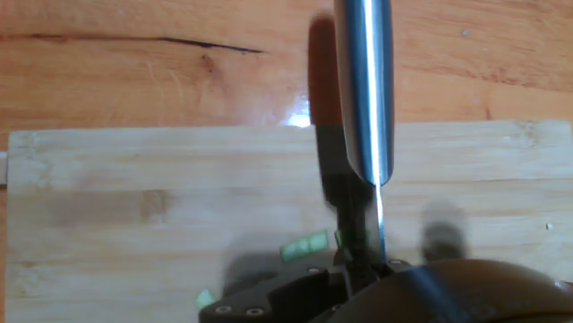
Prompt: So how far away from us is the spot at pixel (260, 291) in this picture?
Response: 11.7 centimeters.

